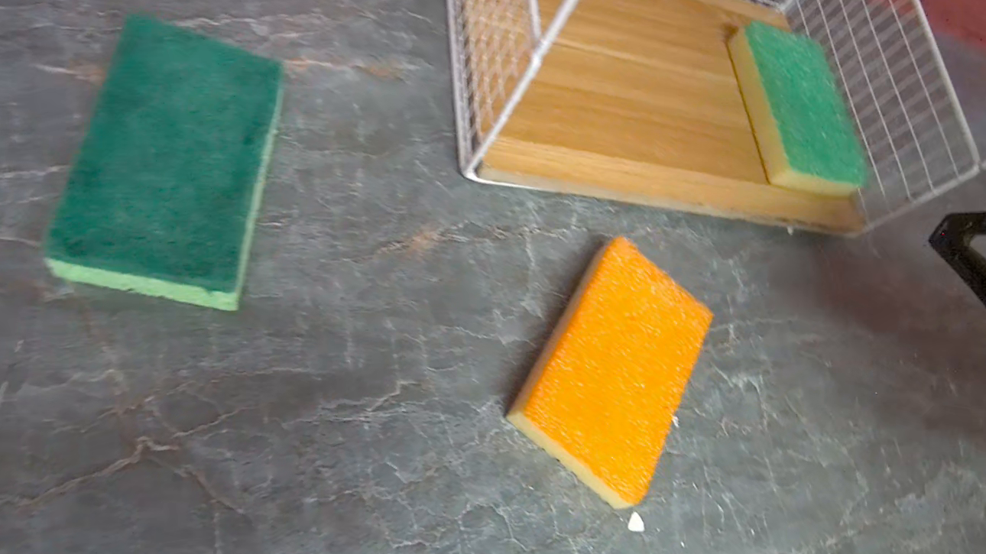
Question: Which vertical edge of the frame is the closest one to the dark green sponge at (168, 161), left or right?
Answer: Left.

Question: Suppose a tracker confused the two and placed the orange sponge at (611, 367) at the dark green sponge at (168, 161)'s location. In the image, is its error toward the right or left?
Answer: Left.

